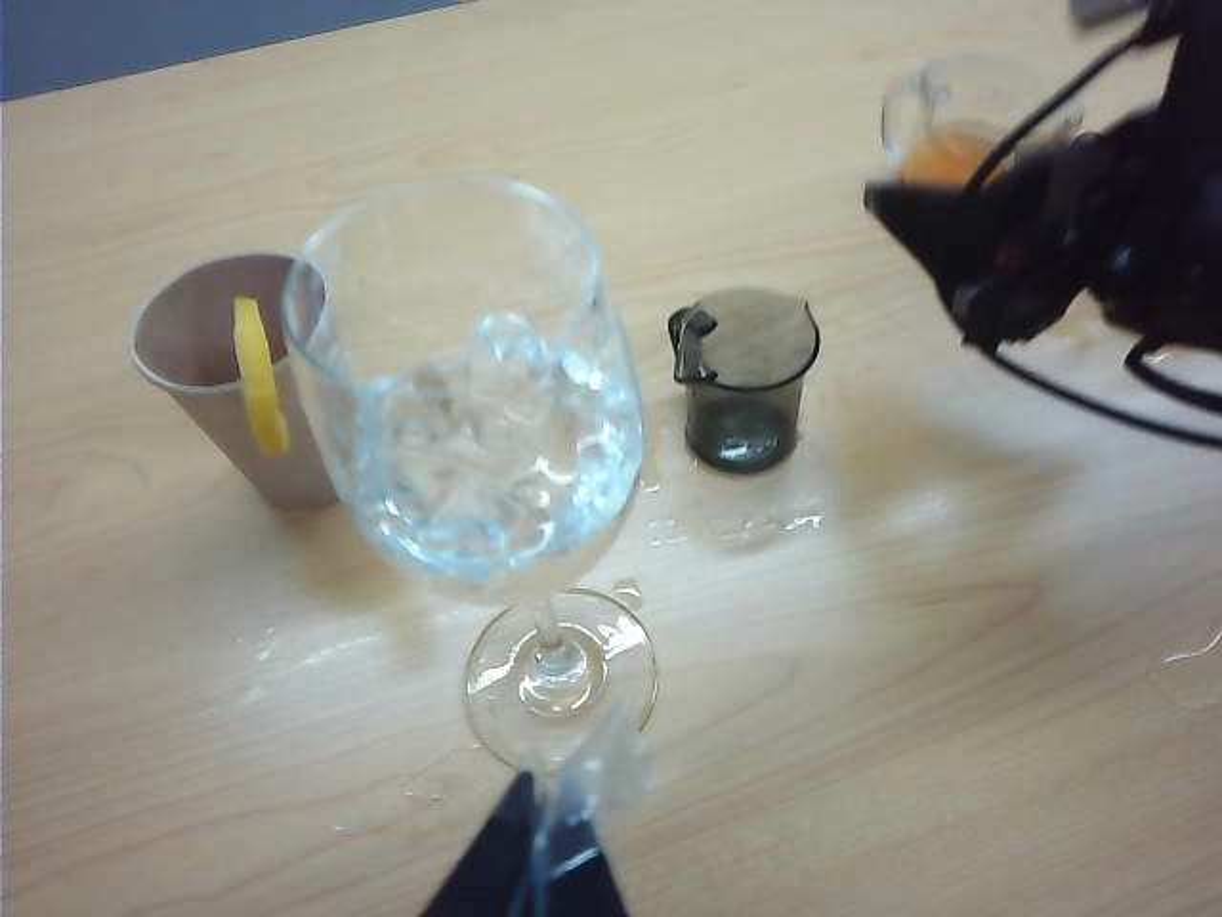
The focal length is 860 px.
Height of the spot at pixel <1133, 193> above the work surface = 147 millimetres.
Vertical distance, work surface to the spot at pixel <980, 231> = 123 millimetres.
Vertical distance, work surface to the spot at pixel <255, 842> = 0 millimetres.
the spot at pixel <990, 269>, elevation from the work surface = 116 millimetres.
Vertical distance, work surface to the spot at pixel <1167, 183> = 154 millimetres.
